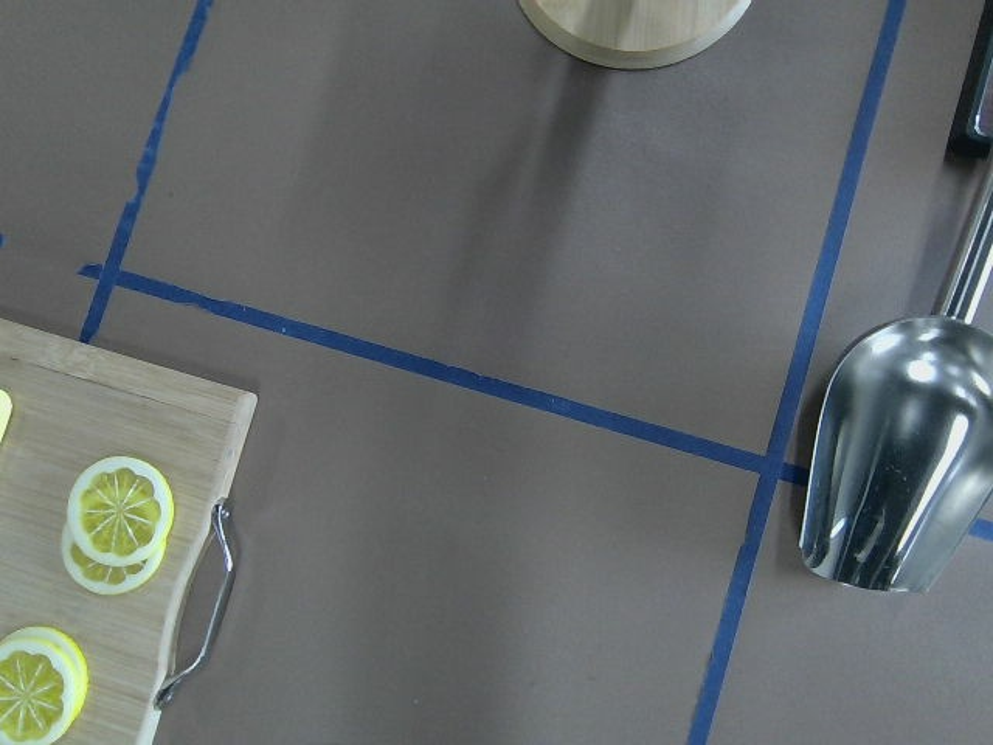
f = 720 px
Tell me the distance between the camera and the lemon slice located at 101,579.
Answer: 39.3 cm
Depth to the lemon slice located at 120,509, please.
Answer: 39.3 cm
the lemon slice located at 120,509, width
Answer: 5.9 cm
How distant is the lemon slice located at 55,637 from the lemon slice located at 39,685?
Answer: 2.5 cm
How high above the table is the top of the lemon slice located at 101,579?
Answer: 1.8 cm
